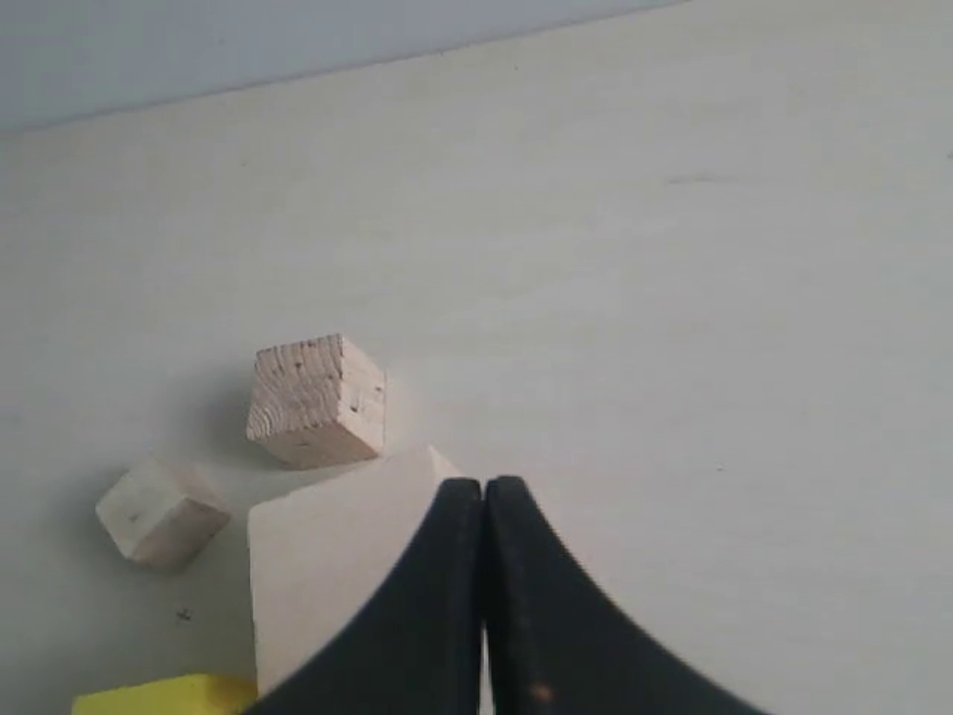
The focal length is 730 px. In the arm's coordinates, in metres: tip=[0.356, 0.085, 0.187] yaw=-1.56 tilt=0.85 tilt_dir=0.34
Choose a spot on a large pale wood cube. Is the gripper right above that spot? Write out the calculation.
Large pale wood cube: pixel (320, 580)
Spot straight below the gripper: (642, 622)
Gap right in the image ≈ -0.108 m
Gap up in the image ≈ 0.011 m
Image right, in the arm's axes = (cos(yaw), sin(yaw)) = (cos(-1.56), sin(-1.56)) = (0.011, -1.000)
Image up, in the arm's axes = (-sin(yaw), cos(yaw)) = (1.000, 0.011)
Move = gap right * image right + gap up * image up = -0.108 * (0.011, -1.000) + 0.011 * (1.000, 0.011) = (0.010, 0.108) m
Target = tip + move = (0.356, 0.085) + (0.010, 0.108) = (0.366, 0.193) m
Distance to move = sqrt(0.010^2 + 0.108^2) = 0.108 m
Lined up (within 0.02 m)? 0.108 >= 0.02, so no
